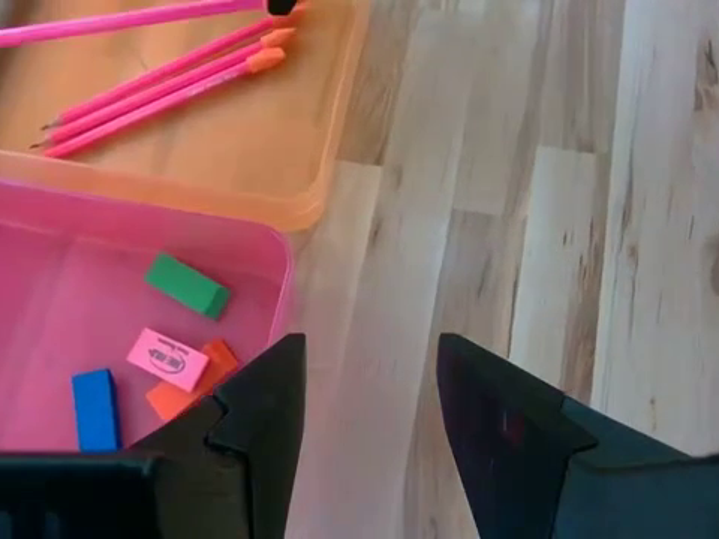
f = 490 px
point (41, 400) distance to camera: 26.4 centimetres.
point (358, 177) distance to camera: 29.4 centimetres.
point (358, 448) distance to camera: 25.4 centimetres.
